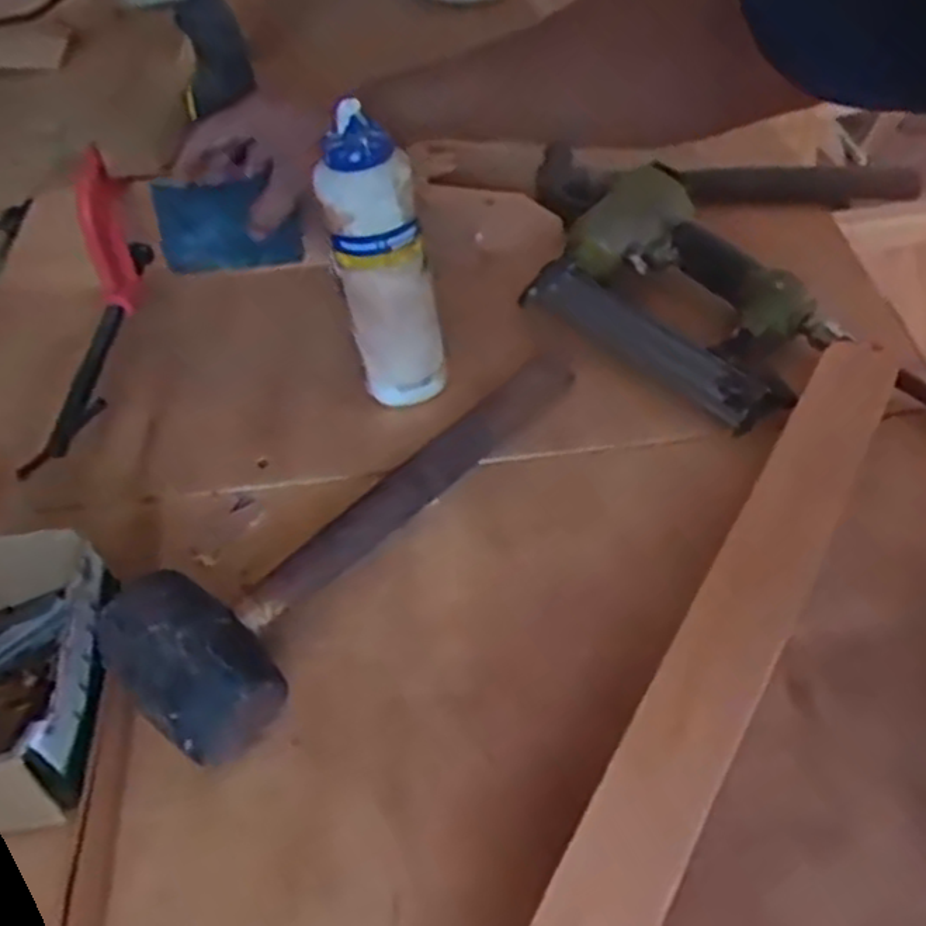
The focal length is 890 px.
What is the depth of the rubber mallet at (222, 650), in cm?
53.1
